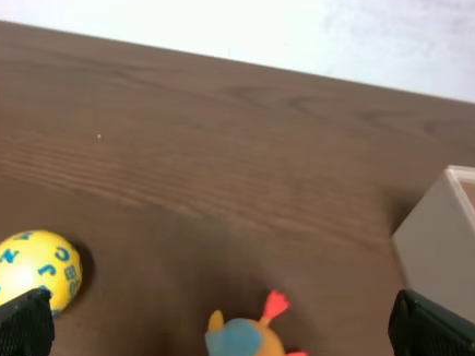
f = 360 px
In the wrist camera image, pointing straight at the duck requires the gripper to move down.
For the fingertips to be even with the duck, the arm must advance nine centimetres.
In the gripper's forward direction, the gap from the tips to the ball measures twelve centimetres.
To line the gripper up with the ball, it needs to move twelve centimetres to the left.
